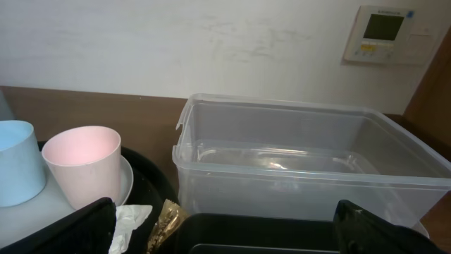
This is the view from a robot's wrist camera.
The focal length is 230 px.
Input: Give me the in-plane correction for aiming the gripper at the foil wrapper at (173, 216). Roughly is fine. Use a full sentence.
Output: The planar move that aligns the end effector with the foil wrapper at (173, 216) is 6 cm left and 14 cm down.
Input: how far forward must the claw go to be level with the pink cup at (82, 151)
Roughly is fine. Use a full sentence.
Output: The fingertips would draw even with the pink cup at (82, 151) after a forward move of 18 cm.
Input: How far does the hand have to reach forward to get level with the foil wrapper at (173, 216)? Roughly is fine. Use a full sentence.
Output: The forward distance from the fingertips along the approach axis to the foil wrapper at (173, 216) is 13 cm.
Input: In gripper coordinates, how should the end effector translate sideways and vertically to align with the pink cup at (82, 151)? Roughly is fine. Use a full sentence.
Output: It's 19 cm left and 8 cm down in the gripper's frame.
